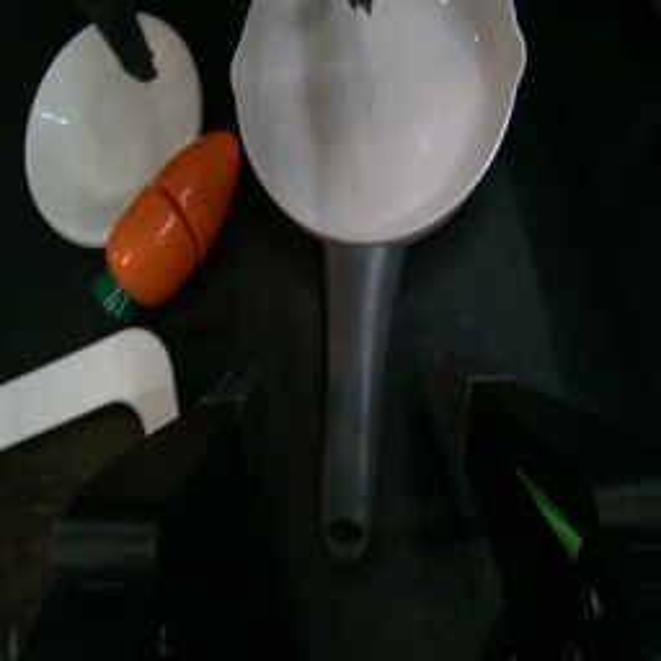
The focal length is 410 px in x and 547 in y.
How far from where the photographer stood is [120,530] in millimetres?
71

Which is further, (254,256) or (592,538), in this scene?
(254,256)

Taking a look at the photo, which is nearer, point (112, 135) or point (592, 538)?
point (592, 538)

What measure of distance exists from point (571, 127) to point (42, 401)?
0.877 ft

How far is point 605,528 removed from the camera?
0.229 ft

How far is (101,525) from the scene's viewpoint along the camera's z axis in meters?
0.071

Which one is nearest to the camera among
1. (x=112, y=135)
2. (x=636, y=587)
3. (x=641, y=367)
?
(x=636, y=587)

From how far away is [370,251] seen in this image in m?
0.169

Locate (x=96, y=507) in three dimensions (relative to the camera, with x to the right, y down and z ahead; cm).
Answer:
(-4.2, 2.4, 7.3)

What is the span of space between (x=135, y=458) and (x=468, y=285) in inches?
5.83

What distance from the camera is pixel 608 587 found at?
68mm

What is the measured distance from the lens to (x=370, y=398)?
16.5 centimetres

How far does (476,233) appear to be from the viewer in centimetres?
18.9

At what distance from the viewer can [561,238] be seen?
0.597ft

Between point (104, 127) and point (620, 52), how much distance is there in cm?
27.4

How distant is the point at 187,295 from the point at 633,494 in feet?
0.619

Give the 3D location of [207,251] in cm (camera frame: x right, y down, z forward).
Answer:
(-6.3, -3.1, 20.9)

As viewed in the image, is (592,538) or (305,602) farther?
(305,602)

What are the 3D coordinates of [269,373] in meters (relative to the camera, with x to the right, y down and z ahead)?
(-0.028, 0.015, 0.192)

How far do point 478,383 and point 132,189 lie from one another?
0.193 metres

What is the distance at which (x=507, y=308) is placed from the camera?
0.179m

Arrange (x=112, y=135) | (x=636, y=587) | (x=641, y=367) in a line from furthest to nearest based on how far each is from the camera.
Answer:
1. (x=112, y=135)
2. (x=641, y=367)
3. (x=636, y=587)

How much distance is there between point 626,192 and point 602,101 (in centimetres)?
3.7
